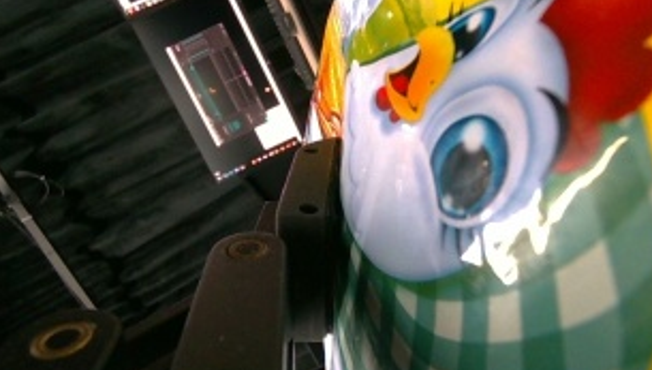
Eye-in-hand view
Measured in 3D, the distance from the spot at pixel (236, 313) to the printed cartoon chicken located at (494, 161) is 4.5 centimetres.
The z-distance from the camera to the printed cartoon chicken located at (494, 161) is 6.1 centimetres.
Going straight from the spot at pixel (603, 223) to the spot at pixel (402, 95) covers 4.3 centimetres.
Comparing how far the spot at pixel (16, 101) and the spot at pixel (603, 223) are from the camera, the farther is the spot at pixel (16, 101).
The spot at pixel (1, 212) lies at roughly 233.7 centimetres from the camera.
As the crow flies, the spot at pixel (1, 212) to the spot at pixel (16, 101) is 53.1 centimetres.
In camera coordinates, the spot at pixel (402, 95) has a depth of 8.2 centimetres.
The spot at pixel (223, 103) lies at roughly 180.8 centimetres from the camera.
